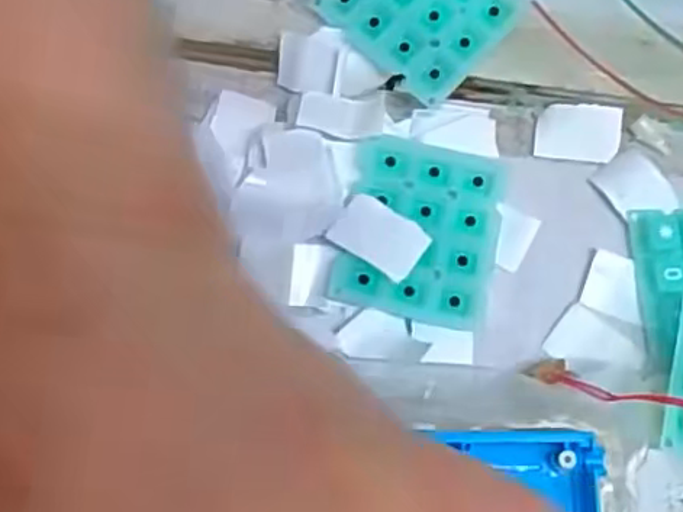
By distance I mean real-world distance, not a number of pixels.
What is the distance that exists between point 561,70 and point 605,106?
0.020 m

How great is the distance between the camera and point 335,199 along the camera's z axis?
286mm

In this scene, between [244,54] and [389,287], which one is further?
[244,54]

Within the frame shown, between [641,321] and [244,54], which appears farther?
[244,54]

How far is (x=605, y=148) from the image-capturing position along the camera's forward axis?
295 millimetres

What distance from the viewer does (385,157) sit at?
290 mm

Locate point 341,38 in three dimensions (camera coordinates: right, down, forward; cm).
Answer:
(0.0, -7.5, 29.7)

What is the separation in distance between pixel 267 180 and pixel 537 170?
0.093 m

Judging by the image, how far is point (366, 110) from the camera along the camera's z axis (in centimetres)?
30.2

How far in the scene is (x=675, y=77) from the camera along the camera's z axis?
29.3cm

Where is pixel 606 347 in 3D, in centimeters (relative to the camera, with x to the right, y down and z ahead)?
(8.7, 3.0, 27.7)

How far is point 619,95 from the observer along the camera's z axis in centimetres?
29.3

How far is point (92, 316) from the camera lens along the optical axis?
0.152 metres

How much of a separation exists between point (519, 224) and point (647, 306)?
5.0 centimetres

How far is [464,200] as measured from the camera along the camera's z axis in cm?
28.5

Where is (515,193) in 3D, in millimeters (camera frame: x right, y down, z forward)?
(60, -21, 290)

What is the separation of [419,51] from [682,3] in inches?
3.93

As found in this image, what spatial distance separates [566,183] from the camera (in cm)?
29.4

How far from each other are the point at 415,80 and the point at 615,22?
0.078 metres

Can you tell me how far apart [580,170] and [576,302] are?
4.8cm
